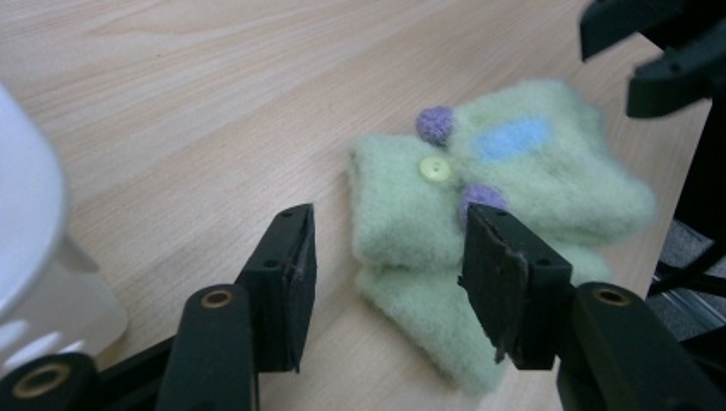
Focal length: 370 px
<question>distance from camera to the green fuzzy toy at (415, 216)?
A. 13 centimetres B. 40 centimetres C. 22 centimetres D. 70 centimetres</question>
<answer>A. 13 centimetres</answer>
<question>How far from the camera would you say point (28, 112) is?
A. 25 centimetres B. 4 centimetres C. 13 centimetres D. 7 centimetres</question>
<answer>C. 13 centimetres</answer>
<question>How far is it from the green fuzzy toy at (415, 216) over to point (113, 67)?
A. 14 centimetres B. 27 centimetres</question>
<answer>A. 14 centimetres</answer>
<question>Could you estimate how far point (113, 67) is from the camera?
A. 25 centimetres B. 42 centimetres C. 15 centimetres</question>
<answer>C. 15 centimetres</answer>
